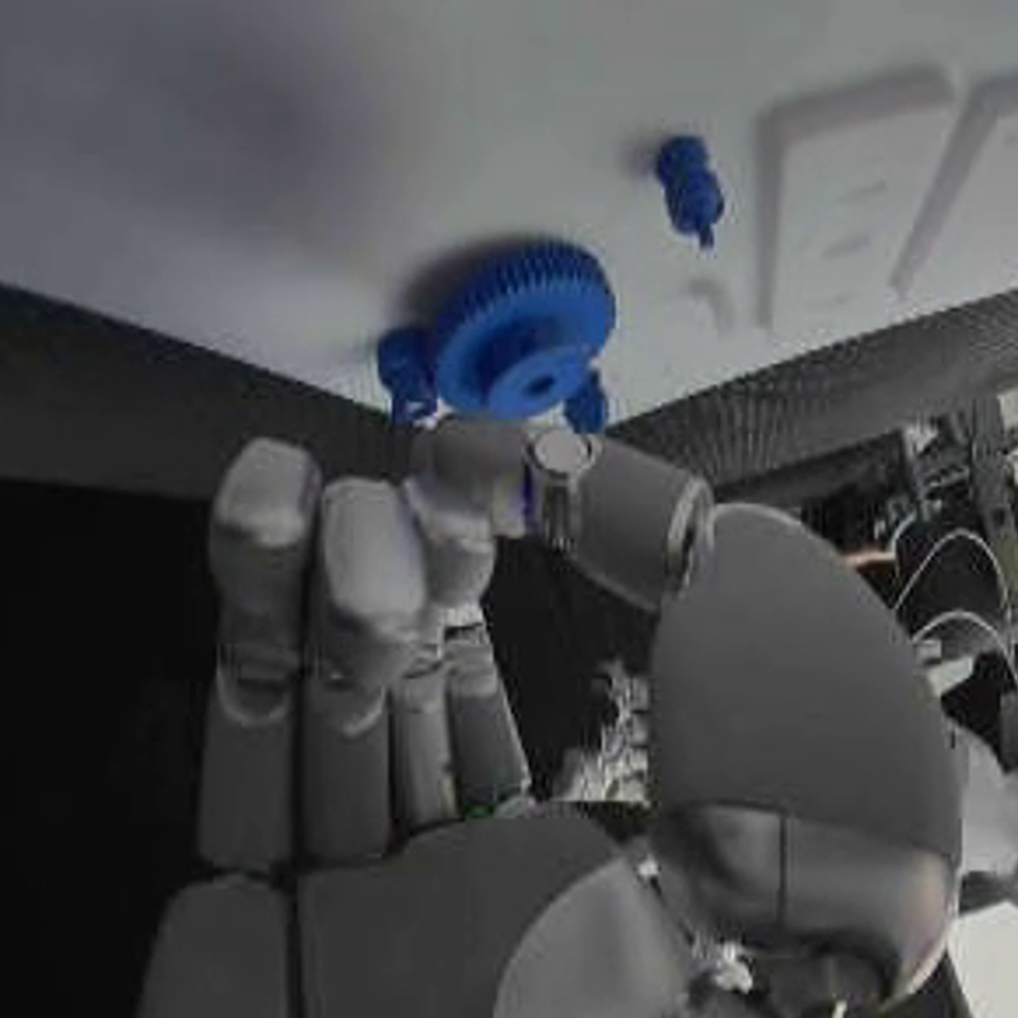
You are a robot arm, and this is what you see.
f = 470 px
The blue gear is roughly 5.6 cm across.
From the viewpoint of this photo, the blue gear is 12.9 cm away.
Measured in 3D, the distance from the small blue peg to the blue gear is 5.7 cm.
